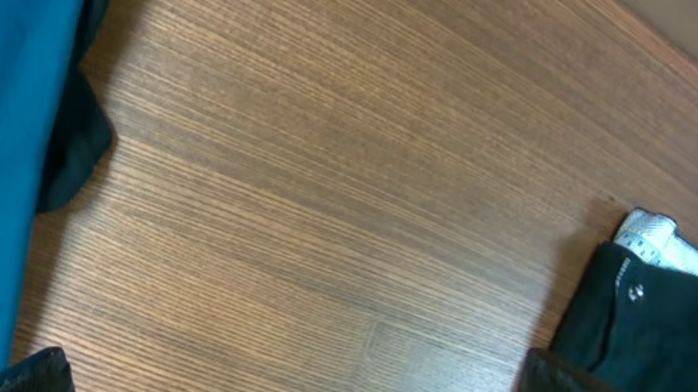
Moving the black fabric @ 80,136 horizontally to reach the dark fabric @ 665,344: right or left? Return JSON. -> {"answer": "right"}
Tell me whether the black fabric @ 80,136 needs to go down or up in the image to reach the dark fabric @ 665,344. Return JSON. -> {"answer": "down"}
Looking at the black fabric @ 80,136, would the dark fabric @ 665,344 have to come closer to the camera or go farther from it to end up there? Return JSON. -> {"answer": "closer"}
